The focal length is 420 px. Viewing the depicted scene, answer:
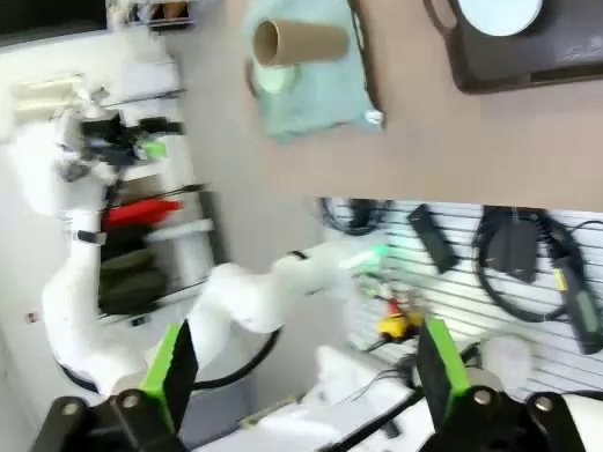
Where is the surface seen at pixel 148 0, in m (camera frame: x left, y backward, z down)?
(1.134, -2.662, -1.672)

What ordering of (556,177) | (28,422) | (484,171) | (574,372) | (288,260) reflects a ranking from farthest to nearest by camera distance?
(28,422) → (288,260) → (574,372) → (484,171) → (556,177)

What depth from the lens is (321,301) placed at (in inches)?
112.37

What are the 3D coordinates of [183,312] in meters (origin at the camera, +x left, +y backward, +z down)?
(1.260, -4.304, 0.929)

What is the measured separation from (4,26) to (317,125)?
4093 mm

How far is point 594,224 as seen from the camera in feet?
1.819

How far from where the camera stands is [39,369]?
3631 mm

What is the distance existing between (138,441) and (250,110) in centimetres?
108.0

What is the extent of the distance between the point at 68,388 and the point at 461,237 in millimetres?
4477

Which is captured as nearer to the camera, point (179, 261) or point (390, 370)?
point (390, 370)

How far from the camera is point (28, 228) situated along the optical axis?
349.6 cm

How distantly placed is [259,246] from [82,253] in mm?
2699

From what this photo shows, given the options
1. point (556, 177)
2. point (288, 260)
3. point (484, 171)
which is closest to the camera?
point (556, 177)

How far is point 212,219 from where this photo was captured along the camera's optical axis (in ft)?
13.766

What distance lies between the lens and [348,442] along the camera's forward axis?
560 millimetres

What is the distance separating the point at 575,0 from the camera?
1.195ft

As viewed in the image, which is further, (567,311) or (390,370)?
(390,370)

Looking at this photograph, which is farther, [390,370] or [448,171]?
[390,370]

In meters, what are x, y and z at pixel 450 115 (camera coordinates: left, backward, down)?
(-0.222, -0.583, -0.165)

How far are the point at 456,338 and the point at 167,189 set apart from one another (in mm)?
3833

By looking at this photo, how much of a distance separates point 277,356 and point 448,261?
3244 millimetres

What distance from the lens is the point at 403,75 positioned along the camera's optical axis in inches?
24.98

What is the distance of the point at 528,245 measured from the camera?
0.660 metres
